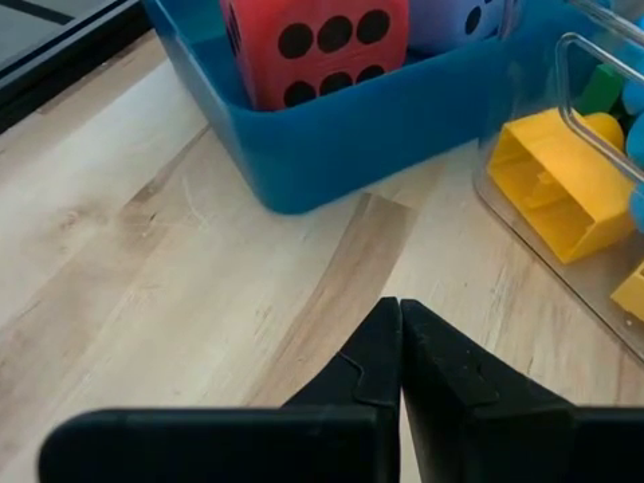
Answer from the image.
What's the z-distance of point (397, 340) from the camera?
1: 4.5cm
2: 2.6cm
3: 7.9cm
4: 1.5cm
3
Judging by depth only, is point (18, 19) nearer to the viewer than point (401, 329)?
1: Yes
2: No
2
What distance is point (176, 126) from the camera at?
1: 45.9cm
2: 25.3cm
2
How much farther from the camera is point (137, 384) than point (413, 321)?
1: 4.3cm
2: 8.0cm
2
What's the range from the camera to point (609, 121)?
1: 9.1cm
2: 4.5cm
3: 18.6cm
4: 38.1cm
3
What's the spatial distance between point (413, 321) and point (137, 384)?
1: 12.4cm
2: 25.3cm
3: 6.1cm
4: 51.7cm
1
